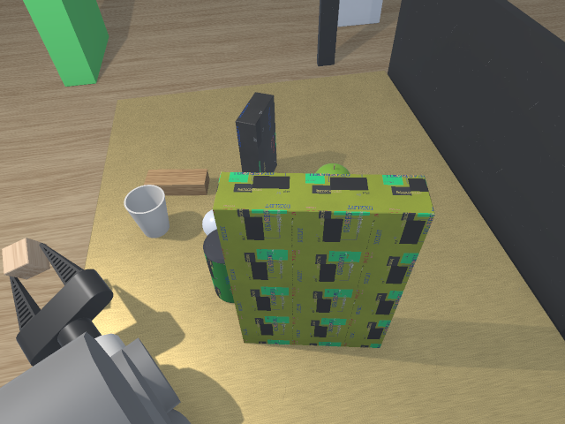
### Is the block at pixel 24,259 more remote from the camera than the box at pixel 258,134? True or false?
false

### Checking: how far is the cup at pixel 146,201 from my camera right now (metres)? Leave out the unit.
0.726

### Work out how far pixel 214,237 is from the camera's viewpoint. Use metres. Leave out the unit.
0.572

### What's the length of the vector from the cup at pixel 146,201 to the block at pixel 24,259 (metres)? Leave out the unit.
0.224

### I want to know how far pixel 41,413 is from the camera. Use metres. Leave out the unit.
0.171

